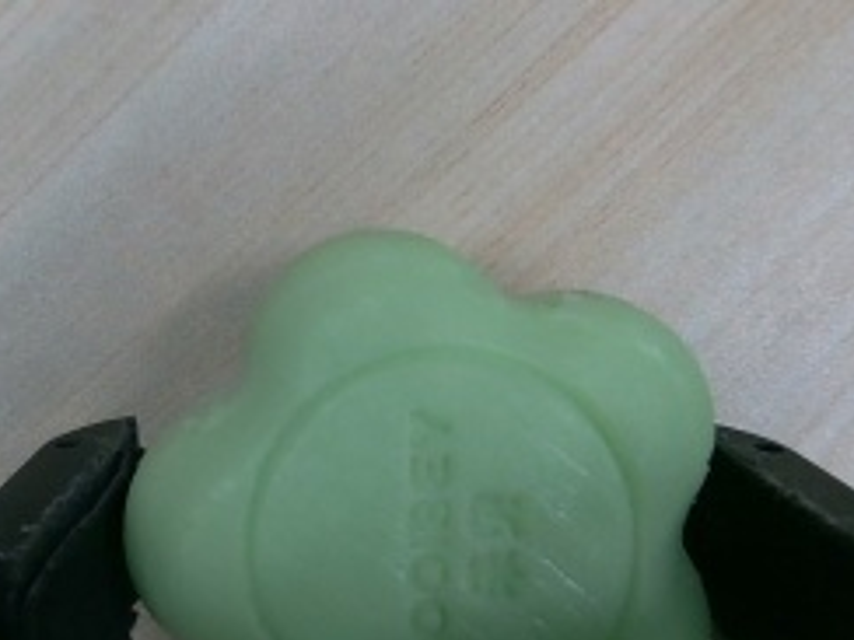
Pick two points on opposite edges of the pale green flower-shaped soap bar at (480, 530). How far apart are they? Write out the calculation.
Physical size ≈ 5.3 cm
Opposite edges: (127, 519), (676, 537)
Size in pixels = √((676 − 127)² + (537 − 519)²) = 549 px
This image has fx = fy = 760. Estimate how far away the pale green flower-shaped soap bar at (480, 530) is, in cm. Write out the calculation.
Distance = focal length × physical size ÷ size in pixels = 760 × 5.3 ÷ 549 = 7.3 cm
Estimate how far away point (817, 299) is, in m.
0.109
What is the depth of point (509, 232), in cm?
10.9
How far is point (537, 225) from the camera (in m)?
0.109
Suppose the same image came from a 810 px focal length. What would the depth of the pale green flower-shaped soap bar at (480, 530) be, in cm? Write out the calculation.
Distance = focal length × physical size ÷ size in pixels = 810 × 5.3 ÷ 549 = 7.8 cm
